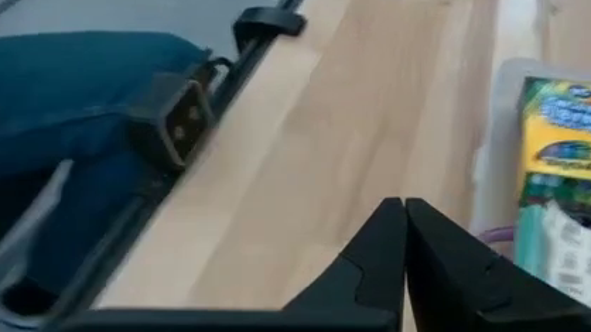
1. How far away does pixel column 406, row 112 sit from the point where this was shot? (in inches) Tell me briefly.
13.1 inches from the camera.
2. How far away does pixel column 324, row 163 sit from the point where this was shot? (in inches) Tell me briefly.
12.1 inches from the camera.
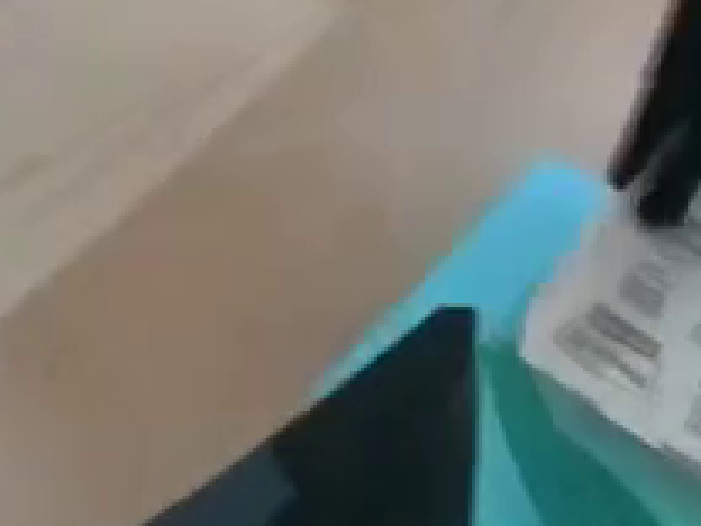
3. How far away does pixel column 534, row 348 sit from the point where this was shot? (in inches) Tell me briefly.
5.3 inches from the camera.
4. How far away does pixel column 668, row 156 sit from the point where this was shot? (in inches) Tell me briefly.
5.6 inches from the camera.
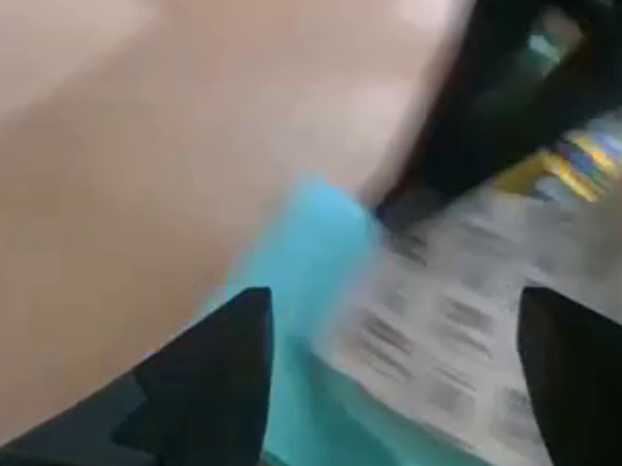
5. How far away does pixel column 242, row 184 sit from the point where this was shot? (in inches) Tell me briefly.
6.6 inches from the camera.
6. How far away does pixel column 69, row 61 sit from the point where this was shot? (in inches) Tell me briefly.
5.9 inches from the camera.
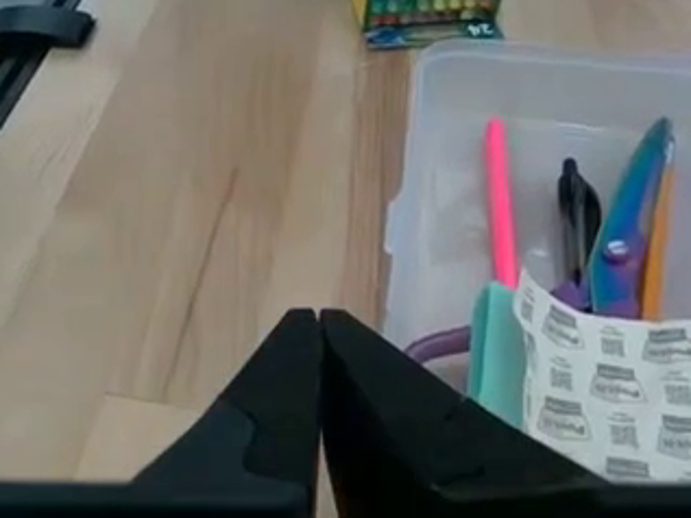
7. How far away does pixel column 467, row 303 sit from the point where this was shot? (in inches) Tell me briefly.
10.4 inches from the camera.
8. How far away does pixel column 600, row 181 sit from the point where this was shot? (in inches) Tell me briefly.
12.1 inches from the camera.
